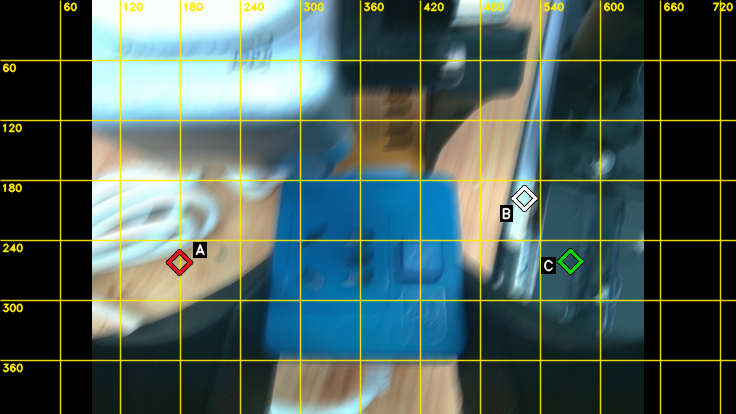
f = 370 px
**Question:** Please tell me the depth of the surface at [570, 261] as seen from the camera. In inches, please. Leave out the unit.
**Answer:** 8.5

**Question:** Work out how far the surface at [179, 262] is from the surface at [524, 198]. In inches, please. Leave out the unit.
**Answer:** 8.5

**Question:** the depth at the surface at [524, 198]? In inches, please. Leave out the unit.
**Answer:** 9.2

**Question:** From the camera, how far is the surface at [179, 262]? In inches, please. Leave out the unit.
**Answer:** 8.7

